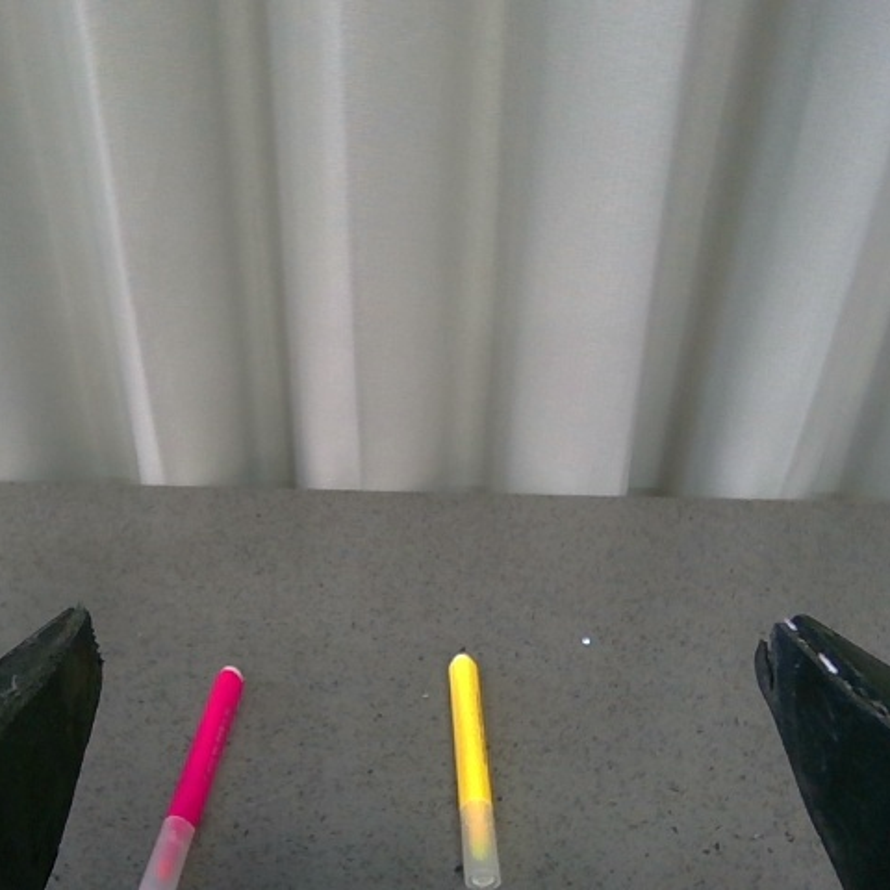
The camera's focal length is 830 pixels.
The pink pen at pixel 197,783 is located 32.4 centimetres from the end effector's fingertips.
Aligning the fingers with the yellow marker at pixel 481,853, as seen in the wrist camera, takes a vertical move of 25.3 centimetres down.
The left/right displacement of the yellow marker at pixel 481,853 relative to the tool tip is 4.4 centimetres right.
